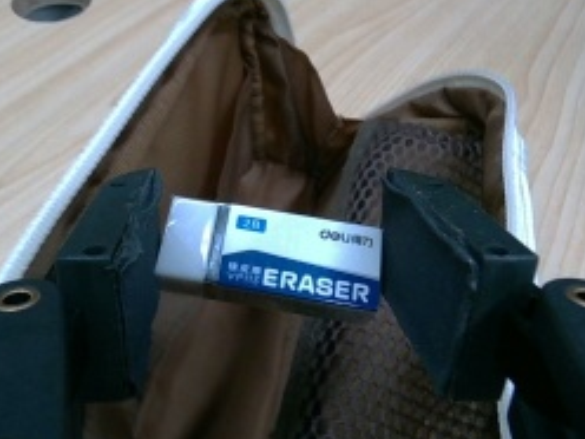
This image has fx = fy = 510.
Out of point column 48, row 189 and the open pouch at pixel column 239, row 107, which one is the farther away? point column 48, row 189
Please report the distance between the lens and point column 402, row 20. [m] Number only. 0.341
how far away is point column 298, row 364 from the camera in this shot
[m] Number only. 0.137
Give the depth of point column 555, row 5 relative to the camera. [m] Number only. 0.374
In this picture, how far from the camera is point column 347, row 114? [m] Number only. 0.279
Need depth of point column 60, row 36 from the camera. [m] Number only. 0.289
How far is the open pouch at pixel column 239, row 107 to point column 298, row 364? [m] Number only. 0.097
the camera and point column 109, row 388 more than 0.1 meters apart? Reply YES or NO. NO.
